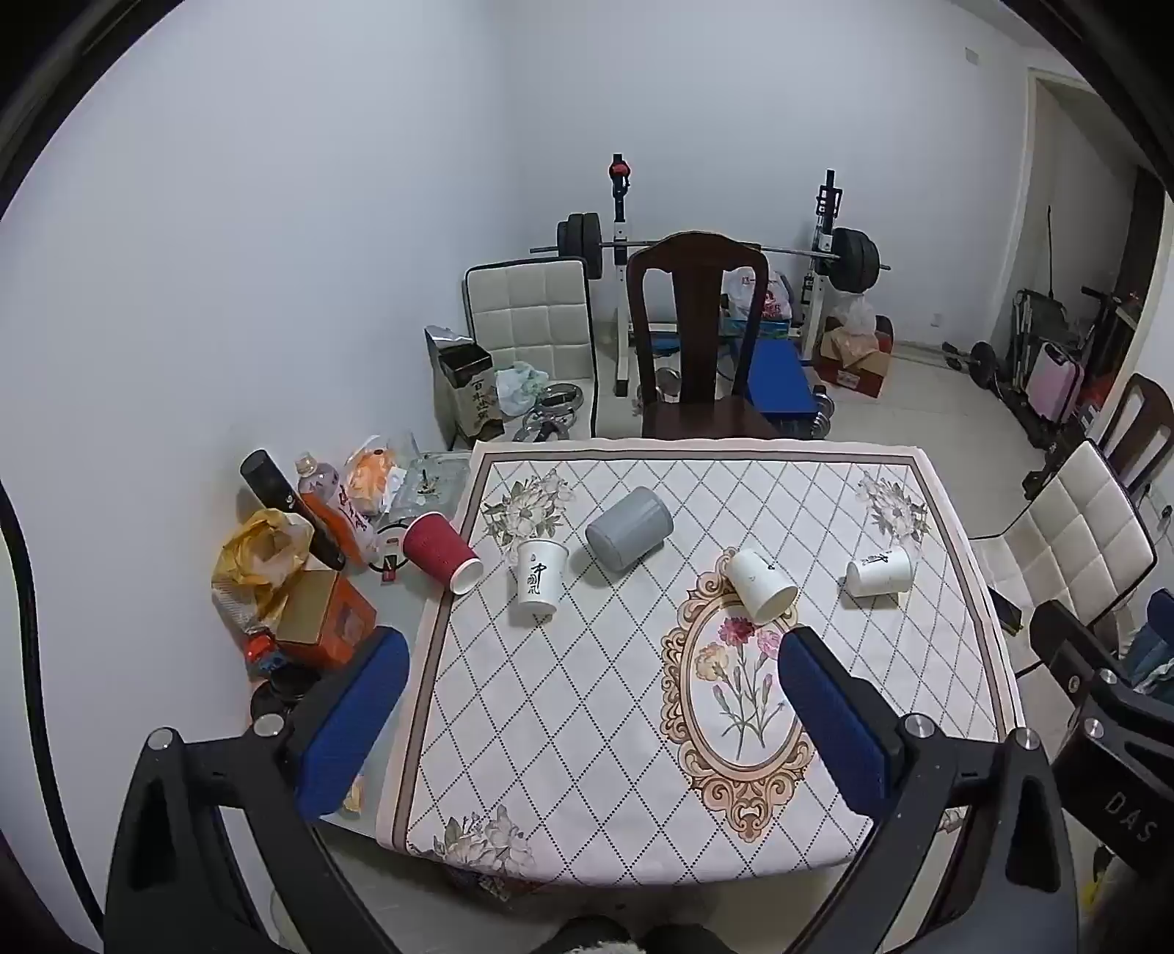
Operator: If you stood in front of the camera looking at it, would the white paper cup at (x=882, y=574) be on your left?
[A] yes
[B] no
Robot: A
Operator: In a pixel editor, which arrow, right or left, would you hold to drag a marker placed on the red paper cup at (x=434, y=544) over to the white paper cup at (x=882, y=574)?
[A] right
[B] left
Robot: A
